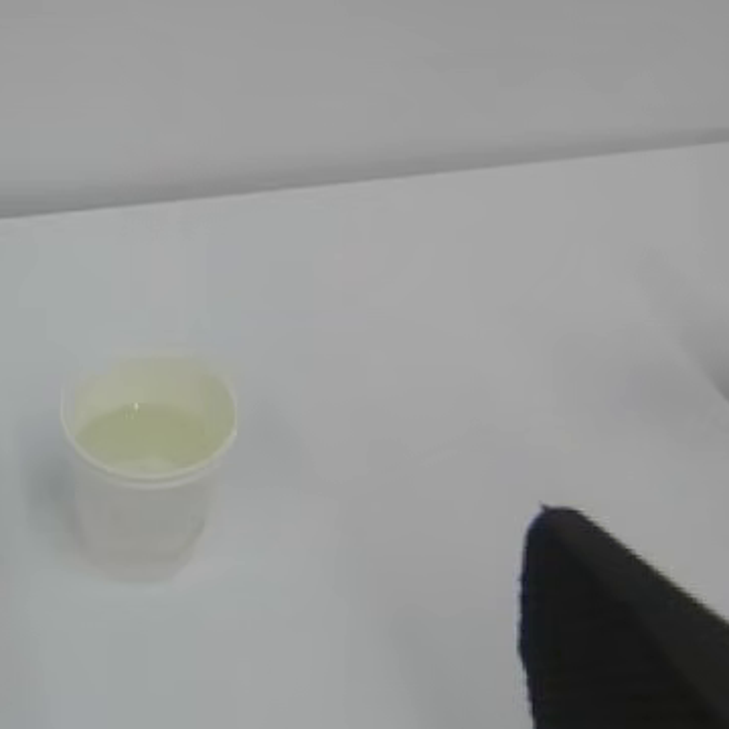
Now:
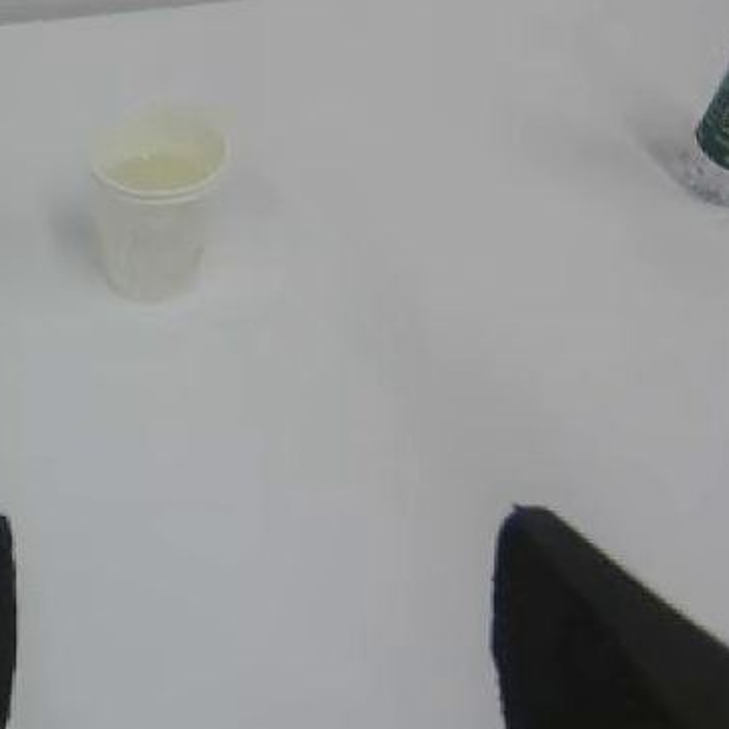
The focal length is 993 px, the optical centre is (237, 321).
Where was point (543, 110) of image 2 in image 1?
[595, 335]
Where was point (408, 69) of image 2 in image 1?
[440, 282]
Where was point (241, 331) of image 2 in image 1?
[247, 624]
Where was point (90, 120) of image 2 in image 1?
[80, 338]
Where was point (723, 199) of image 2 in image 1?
out of view
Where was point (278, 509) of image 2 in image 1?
out of view
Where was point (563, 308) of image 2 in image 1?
hidden
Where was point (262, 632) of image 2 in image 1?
out of view
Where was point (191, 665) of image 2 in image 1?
out of view
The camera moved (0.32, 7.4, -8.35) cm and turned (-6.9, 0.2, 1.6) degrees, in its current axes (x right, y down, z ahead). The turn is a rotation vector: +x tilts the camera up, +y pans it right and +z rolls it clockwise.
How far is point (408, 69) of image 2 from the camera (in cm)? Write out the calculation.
Match in image 1: (440, 282)
Lens distortion: small
Without the rotation = (440, 282) rotated by (6.9, -0.2, -1.6) degrees = (436, 155)
Shift in y = 155 − 69 = 86 px
Pixels from centre = 155 − 321 = -166 px
Depth = (focal length × move down − pixels from centre × move ahead) / shift = (993 × 7.4 − (-166) × (-8.35)) / 86 = (7348.2 − 1386.1) / 86 = 5962.1 / 86 = 69.3 cm
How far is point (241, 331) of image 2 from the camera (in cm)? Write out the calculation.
Match in image 1: (247, 624)
Lens distortion: small
Without the rotation = (247, 624) rotated by (6.9, -0.2, -1.6) degrees = (250, 497)
Shift in y = 497 − 331 = 166 px
Pixels from centre = 497 − 321 = 176 px
Depth = (focal length × move down − pixels from centre × move ahead) / shift = (993 × 7.4 − 176 × (-8.35)) / 166 = (7348.2 − (-1469.6)) / 166 = 8817.8 / 166 = 53.1 cm
